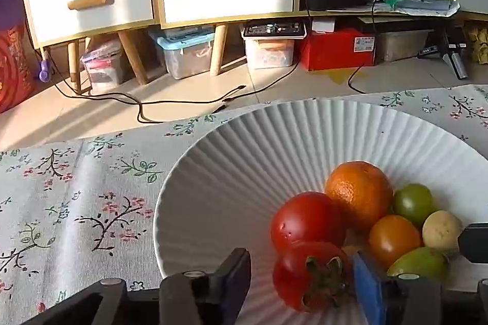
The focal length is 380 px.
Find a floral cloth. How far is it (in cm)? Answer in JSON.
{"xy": [12, 231], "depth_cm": 21.3}
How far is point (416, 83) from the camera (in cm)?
110.3
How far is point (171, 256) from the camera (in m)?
0.167
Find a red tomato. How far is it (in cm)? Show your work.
Pixel: (308, 217)
Opposite edges: (270, 224), (341, 217)
Size in pixels = sqrt((341 - 270)^2 + (224 - 217)^2) = 71 px
Physical size ≈ 3.7 cm
Depth = focal length * physical size / size in pixels = 380 * 3.7 / 71 = 19.8 cm
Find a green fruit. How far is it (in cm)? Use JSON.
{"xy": [428, 263], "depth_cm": 16.7}
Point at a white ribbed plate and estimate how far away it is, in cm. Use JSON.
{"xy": [220, 198], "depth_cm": 21.5}
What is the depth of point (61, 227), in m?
0.222
